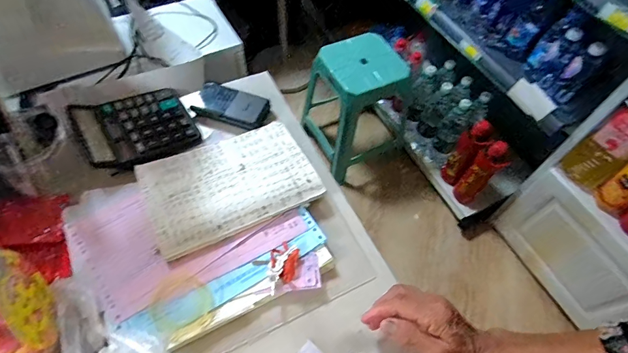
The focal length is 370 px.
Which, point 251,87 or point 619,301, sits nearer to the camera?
point 251,87

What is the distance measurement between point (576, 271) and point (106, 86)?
131.1 cm

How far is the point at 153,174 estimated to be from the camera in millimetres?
463

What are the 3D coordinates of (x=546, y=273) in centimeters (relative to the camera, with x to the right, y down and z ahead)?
(76.4, 31.9, 118.1)

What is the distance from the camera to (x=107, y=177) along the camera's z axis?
1.577ft

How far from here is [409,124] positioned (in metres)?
1.432

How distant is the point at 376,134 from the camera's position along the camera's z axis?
1564mm

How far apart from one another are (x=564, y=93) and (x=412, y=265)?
71.3 cm

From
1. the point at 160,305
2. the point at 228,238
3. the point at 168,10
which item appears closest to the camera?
the point at 160,305

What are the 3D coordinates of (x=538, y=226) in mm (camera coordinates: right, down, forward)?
(723, 159, 1159)

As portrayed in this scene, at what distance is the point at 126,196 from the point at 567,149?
1073 millimetres

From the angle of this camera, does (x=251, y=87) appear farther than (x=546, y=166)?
No

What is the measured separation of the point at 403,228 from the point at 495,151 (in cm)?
42.6

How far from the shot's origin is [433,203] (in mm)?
1380

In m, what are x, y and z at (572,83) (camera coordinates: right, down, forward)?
(0.642, -0.231, 0.896)

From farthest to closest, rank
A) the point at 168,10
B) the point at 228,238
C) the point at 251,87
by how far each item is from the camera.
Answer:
1. the point at 168,10
2. the point at 251,87
3. the point at 228,238

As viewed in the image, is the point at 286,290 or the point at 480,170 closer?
the point at 286,290

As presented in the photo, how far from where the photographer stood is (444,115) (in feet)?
4.194

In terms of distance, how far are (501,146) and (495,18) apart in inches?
14.51

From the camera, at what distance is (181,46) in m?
0.637

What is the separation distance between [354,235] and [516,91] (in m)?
0.768

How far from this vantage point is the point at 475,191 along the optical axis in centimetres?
126.3

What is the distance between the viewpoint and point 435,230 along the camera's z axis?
1.353 metres
